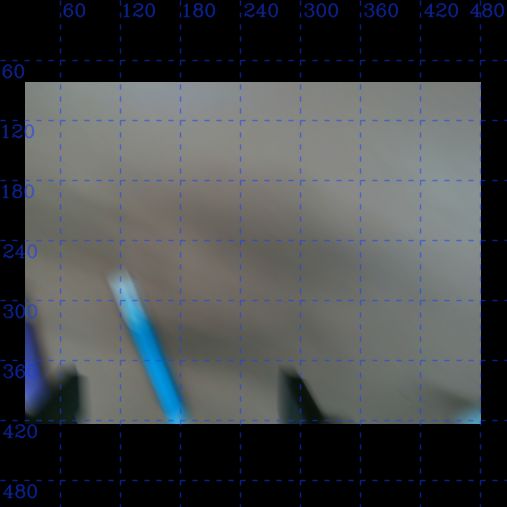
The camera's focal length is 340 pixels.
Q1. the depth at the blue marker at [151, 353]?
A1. 24.9 cm

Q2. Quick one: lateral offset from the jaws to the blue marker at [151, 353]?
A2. 3.1 cm to the left

